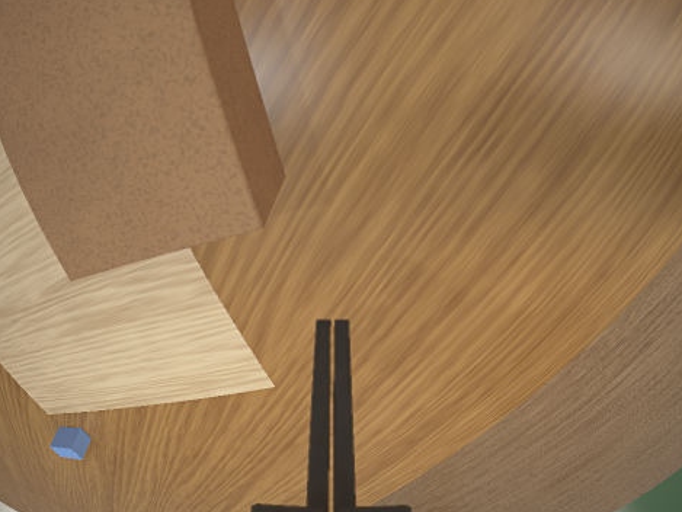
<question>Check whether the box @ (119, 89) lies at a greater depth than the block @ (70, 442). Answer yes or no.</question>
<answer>no</answer>
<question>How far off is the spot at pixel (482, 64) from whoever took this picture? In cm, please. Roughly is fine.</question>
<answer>It's about 15 cm away.</answer>
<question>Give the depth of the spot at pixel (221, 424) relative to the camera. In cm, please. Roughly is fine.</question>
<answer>The camera is 28 cm from the spot at pixel (221, 424).</answer>
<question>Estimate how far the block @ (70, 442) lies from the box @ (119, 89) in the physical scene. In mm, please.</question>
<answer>370 mm or so.</answer>
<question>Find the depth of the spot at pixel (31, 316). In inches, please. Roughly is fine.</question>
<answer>Depth: 9 in.</answer>
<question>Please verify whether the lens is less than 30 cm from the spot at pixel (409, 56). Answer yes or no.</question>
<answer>yes</answer>
